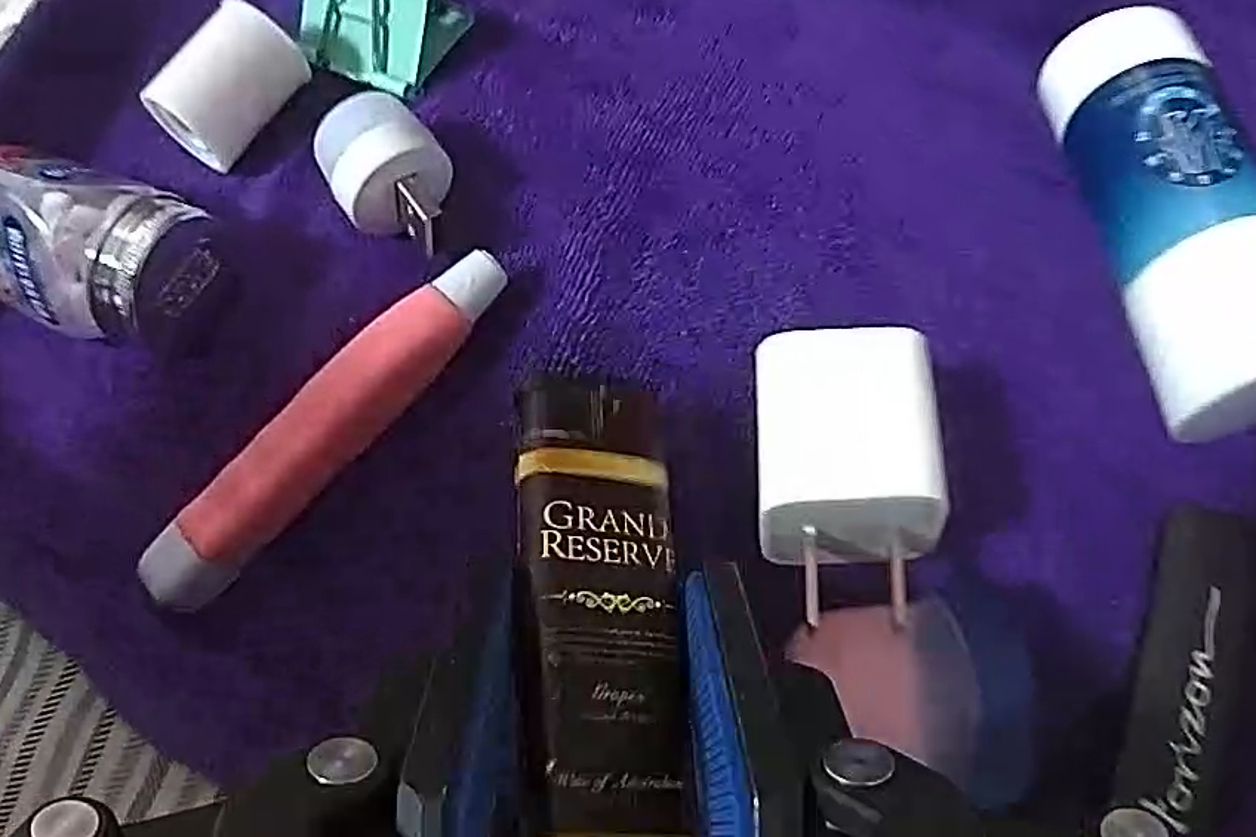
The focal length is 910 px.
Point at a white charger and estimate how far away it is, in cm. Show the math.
Pixel: (847, 427)
Endpoints: (759, 478), (944, 472)
Apparent size = sqrt((944 - 759)^2 + (478 - 472)^2) = 185 px
Physical size ≈ 2.7 cm
Depth = focal length * physical size / apparent size = 910 * 2.7 / 185 = 13.3 cm
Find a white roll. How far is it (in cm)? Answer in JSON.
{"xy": [239, 67], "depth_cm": 18.7}
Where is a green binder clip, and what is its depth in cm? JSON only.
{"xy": [371, 27], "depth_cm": 19.9}
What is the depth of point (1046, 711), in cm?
12.8
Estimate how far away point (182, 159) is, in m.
0.21
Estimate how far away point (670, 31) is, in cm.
19.8
